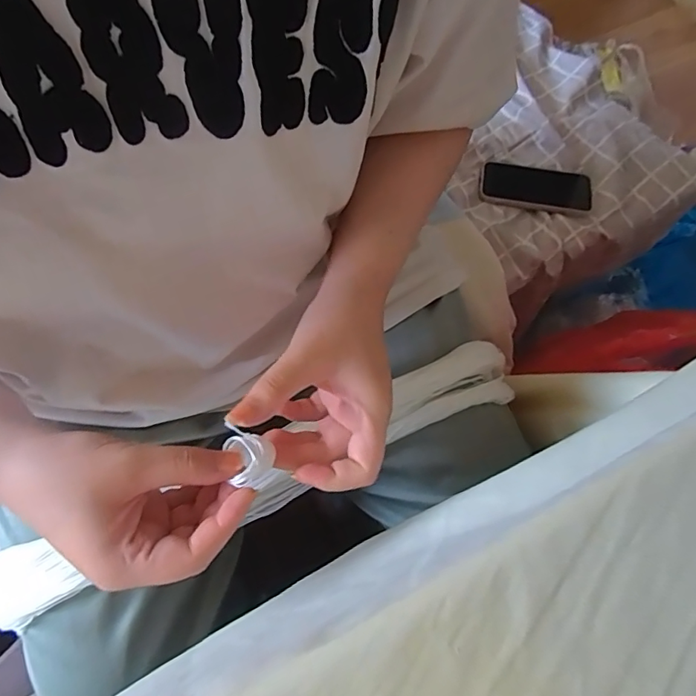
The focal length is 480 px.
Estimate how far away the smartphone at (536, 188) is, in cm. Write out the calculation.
Edge pixels: (480, 181), (592, 197)
Real span across the line of sight ≈ 15.7 cm
Span in pixels = √((592 − 480)² + (197 − 181)²) = 113 px
Depth = focal length × real span / span in pixels = 480 × 15.7 / 113 = 66.7 cm
